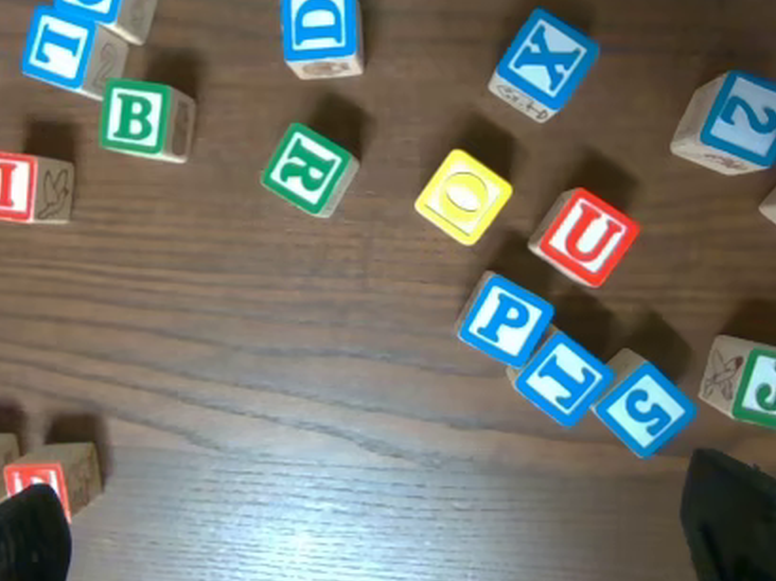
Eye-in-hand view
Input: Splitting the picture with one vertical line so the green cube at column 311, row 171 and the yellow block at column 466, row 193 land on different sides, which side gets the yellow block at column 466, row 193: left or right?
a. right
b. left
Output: a
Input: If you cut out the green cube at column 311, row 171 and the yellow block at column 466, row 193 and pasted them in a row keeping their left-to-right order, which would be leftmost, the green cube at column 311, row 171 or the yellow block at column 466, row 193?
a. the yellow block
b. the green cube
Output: b
